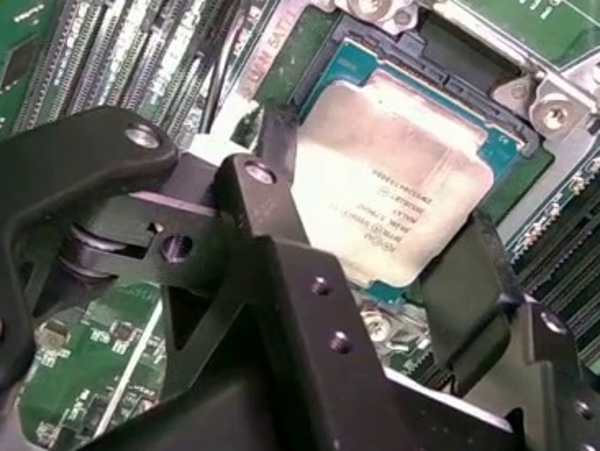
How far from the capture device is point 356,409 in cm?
7.1

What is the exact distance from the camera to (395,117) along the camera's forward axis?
134 mm

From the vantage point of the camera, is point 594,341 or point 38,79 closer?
point 38,79

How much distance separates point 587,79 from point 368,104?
0.158 ft

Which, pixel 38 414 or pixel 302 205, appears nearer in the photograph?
pixel 302 205

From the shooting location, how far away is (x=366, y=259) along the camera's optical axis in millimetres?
155

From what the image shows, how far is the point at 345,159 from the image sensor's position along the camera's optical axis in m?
0.144

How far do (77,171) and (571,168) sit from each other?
0.109 metres

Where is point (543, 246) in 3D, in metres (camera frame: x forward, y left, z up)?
(0.159, -0.060, -0.005)

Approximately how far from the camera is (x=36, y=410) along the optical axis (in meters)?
0.207

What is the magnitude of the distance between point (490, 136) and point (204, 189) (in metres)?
0.065

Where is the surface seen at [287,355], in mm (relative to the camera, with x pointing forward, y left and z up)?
(76, 1, -15)

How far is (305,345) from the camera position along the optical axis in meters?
0.076

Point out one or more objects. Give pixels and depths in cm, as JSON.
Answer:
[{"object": "black socket", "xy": [446, 46], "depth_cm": 13.6}, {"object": "cpu", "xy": [397, 171], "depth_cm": 14.3}]

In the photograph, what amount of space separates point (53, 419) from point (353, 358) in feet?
0.531

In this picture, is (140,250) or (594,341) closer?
(140,250)

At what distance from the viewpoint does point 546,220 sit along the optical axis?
155mm

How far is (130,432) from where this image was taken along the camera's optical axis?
0.066m
